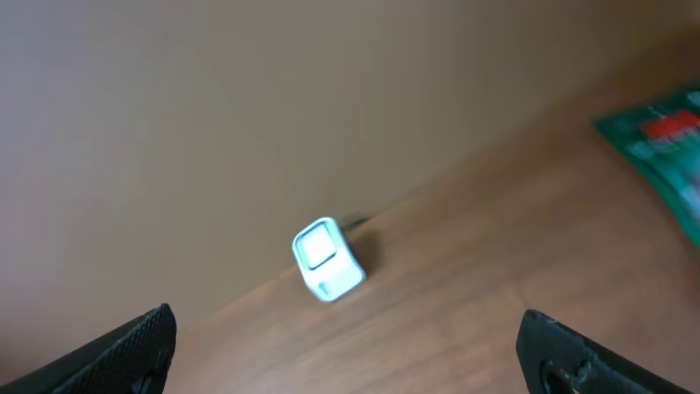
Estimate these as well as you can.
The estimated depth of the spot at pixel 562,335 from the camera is 7.6 cm.
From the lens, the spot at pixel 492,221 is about 54.9 cm away.
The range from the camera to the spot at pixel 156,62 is 53.6 cm.
